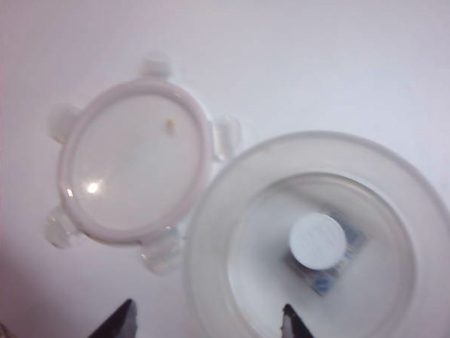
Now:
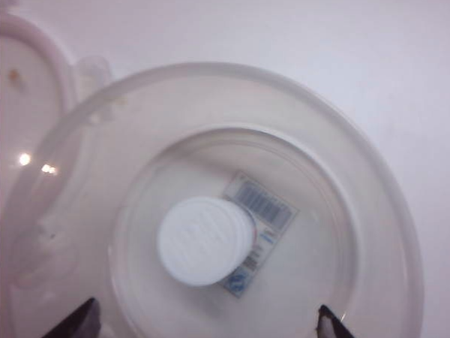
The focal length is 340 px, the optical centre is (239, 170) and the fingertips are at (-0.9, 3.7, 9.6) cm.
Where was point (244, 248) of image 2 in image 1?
[342, 253]
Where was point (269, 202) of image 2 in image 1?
[350, 228]
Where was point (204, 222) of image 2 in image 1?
[321, 230]
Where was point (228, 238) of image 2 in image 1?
[336, 242]
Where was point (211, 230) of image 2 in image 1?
[325, 236]
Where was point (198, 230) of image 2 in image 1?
[316, 235]
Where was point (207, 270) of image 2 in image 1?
[320, 260]
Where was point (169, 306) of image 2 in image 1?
[267, 297]
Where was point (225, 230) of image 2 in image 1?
[335, 236]
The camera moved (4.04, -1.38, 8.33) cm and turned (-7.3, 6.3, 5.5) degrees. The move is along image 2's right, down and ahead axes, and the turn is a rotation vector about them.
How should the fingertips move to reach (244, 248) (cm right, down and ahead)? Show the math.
In image 1: (342, 253)
Lens distortion: small
Corrected for the turn = (342, 253) rotated by (7.3, -6.3, -5.5) degrees = (306, 199)
Shift in x = 306 - 244 = 62 px
Pixels from centre = 306 - 239 = 67 px
Depth = (focal length * move right - pixels from centre * move ahead) / shift = (340 * 4.04 - 67 * 8.33) / 62 = (1373.6 - 558.11) / 62 = 815.49 / 62 = 13.2 cm
Right of the camera = (x - centre x) * depth / focal length = (244 - 239) * 13.2 / 340 = 0.2 cm
Down from the camera = (y - centre y) * depth / focal length = (248 - 170) * 13.2 / 340 = 3.0 cm
From the fingertips = (right, down, depth) - fingertips = (0.2, 3.0, 13.2) - (-0.9, 3.7, 9.6) = (1.1, -0.7, 3.6) cm
Is that point where the fingertips would close? no
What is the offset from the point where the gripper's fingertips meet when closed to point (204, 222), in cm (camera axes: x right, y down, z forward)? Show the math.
In image 1: (321, 230)
Lens distortion: small
Corrected for the turn = (321, 230) rotated by (7.3, -6.3, -5.5) degrees = (285, 179)
Shift in x = 285 - 204 = 81 px
Pixels from centre = 285 - 239 = 46 px
Depth = (focal length * move right - pixels from centre * move ahead) / shift = (340 * 4.04 - 46 * 8.33) / 81 = (1373.6 - 383.18) / 81 = 990.42 / 81 = 12.2 cm
Right of the camera = (x - centre x) * depth / focal length = (204 - 239) * 12.2 / 340 = -1.3 cm
Down from the camera = (y - centre y) * depth / focal length = (222 - 170) * 12.2 / 340 = 1.9 cm
From the fingertips = (right, down, depth) - fingertips = (-1.3, 1.9, 12.2) - (-0.9, 3.7, 9.6) = (-0.4, -1.8, 2.6) cm
Is that point where the fingertips would close? no
